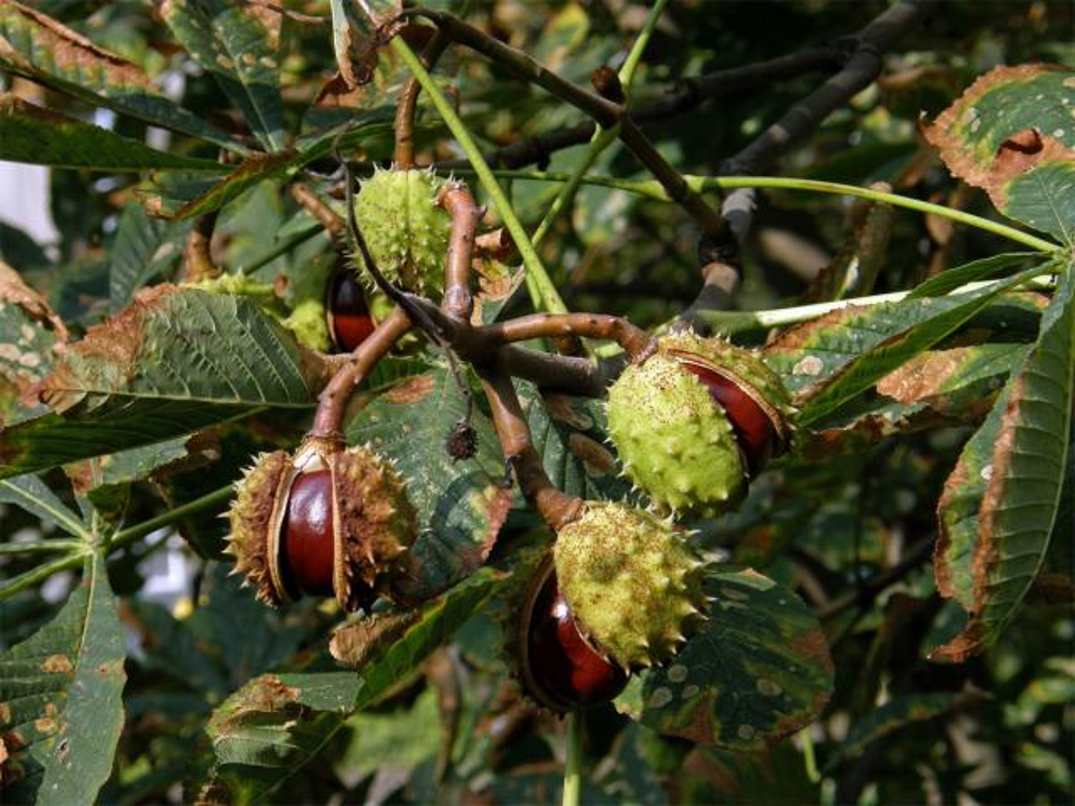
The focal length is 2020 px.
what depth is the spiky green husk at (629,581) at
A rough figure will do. About 53 centimetres
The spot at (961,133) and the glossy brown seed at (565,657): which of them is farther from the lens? The spot at (961,133)
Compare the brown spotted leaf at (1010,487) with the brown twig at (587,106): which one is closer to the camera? The brown spotted leaf
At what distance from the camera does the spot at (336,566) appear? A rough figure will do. About 54 centimetres
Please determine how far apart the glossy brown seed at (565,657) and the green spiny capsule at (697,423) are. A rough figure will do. About 8 centimetres
